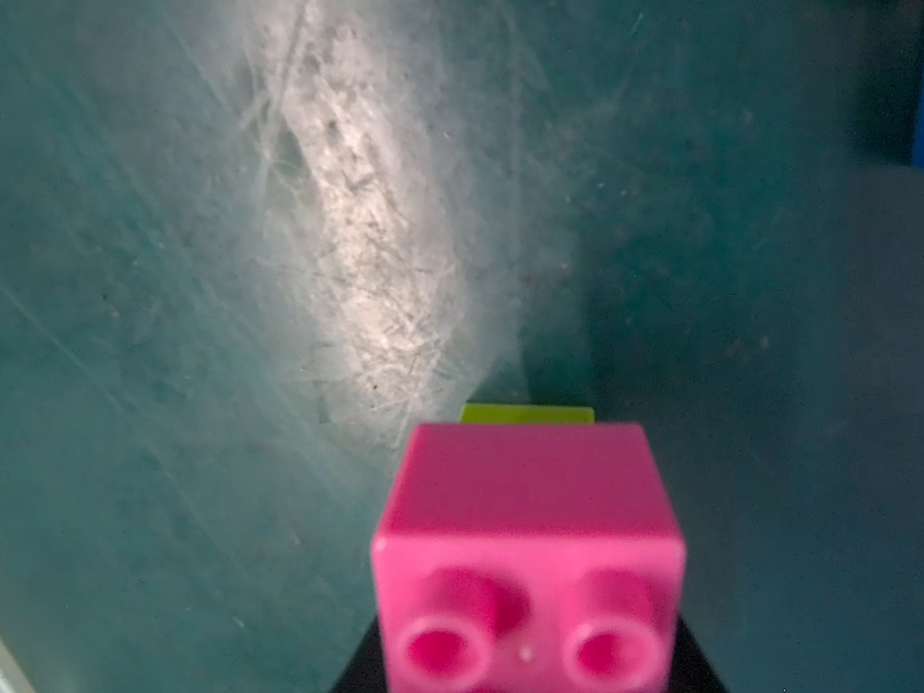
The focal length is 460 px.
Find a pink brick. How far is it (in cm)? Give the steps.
Location: (527, 541)
Edge pixels: (375, 580), (681, 580)
Size in pixels = 681 - 375 = 306 px
Real size ≈ 4.1 cm
Distance = focal length · real size / size in pixels = 460 · 4.1 / 306 = 6.2 cm
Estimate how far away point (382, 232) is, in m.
0.101
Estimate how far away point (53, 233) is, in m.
0.108
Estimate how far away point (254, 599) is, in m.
0.141
